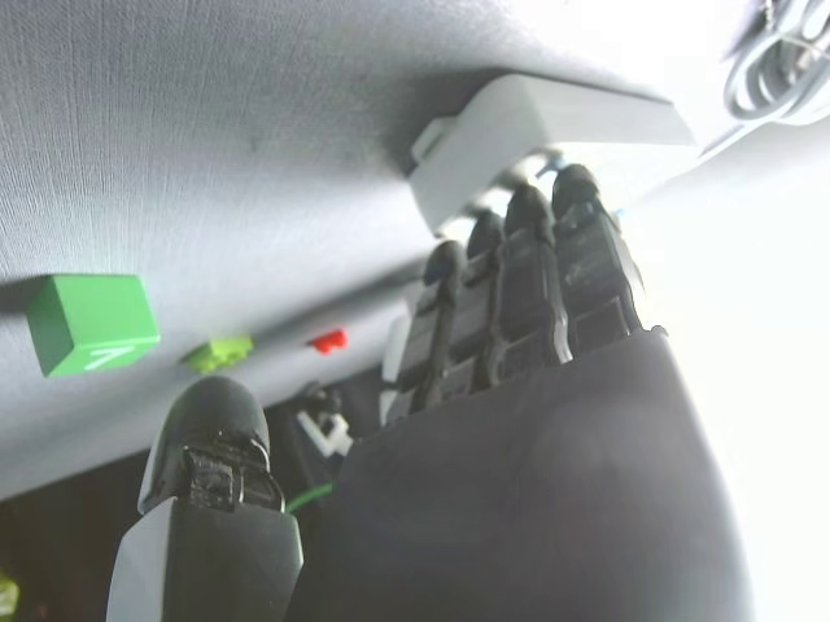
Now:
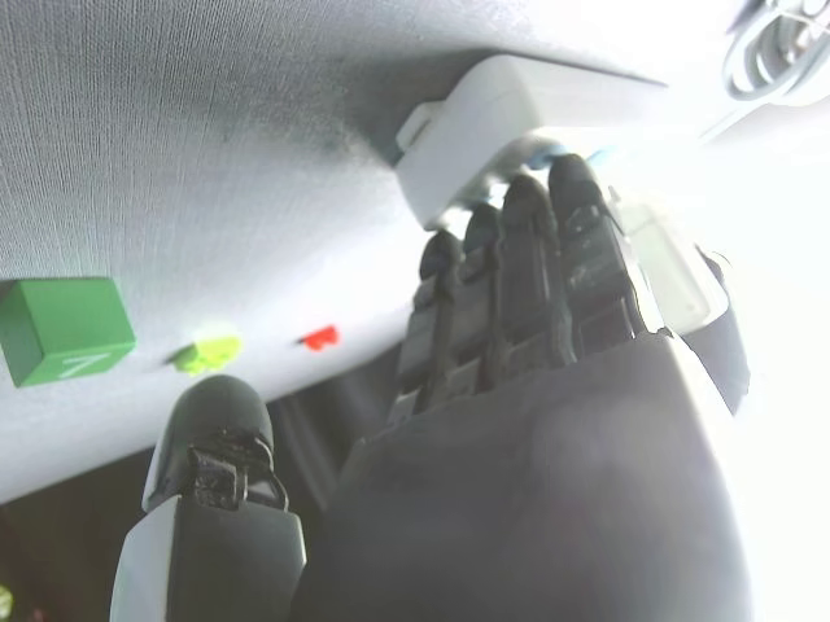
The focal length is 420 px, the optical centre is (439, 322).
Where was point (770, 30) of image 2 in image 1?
[771, 53]
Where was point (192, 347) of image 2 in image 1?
[207, 346]
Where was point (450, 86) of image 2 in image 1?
[463, 102]
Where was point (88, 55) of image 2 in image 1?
[137, 69]
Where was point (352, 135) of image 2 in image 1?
[369, 147]
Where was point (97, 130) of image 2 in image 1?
[138, 137]
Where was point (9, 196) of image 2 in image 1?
[53, 195]
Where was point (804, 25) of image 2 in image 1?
[804, 49]
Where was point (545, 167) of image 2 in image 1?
[550, 178]
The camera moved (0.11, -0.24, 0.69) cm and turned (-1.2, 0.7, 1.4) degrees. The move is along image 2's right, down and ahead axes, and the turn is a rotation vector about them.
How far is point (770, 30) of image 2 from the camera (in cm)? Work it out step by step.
Same point in image 1: (771, 53)
Lens distortion: too large to triangulate
Estimated depth: about 18.9 cm
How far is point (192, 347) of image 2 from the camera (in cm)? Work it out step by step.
Same point in image 1: (207, 346)
Lens distortion: small
With the camera's turn undone = (207, 346) rotated by (1.2, -0.7, -1.4) degrees = (201, 343)
Disparity in x = 201 - 192 = 9 px, too small to triangulate
Estimated depth: about 27.1 cm
